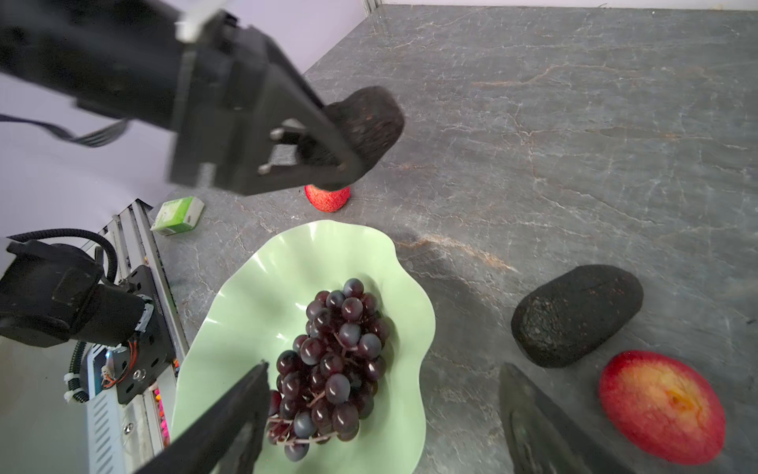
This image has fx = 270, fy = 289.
**Question:** For the red apple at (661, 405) to end up at the fruit bowl at (325, 252), does it shift right or left?
**Answer:** Left

**Question:** Is the red apple located up or down from the fruit bowl at (325, 252), as seen in the picture?
**Answer:** Down

**Question:** The fruit bowl at (325, 252) is fixed. To meet it, should the red apple go farther from the camera or closer to the camera? Reply with one of those two words.
**Answer:** Farther

